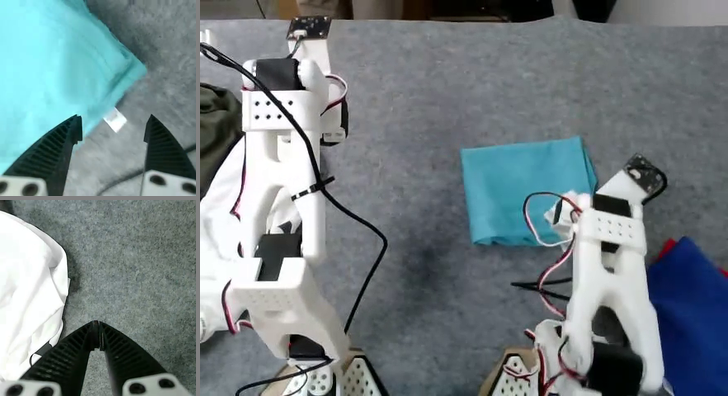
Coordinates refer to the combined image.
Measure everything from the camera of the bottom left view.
- Depth check: which is nearer the camera, the crumpled white shirt seen at (17,289) or the surface at (112,354)?
- the surface at (112,354)
- am i right that the surface at (65,343) is further from camera than the surface at (184,270)
- no
- How far from the surface at (59,286) is the crumpled white shirt seen at (17,289)?
- 4.6 cm
- need distance the surface at (184,270) to the surface at (176,220)
- 5.8 cm
- What distance is the surface at (118,228) from the camera at?
- 21.6 cm
- Can you tell how far the surface at (145,381) is from the camera?
- 7.5 cm
- Where along the depth axis is the surface at (176,220), counting from the camera?
- 21.1 cm
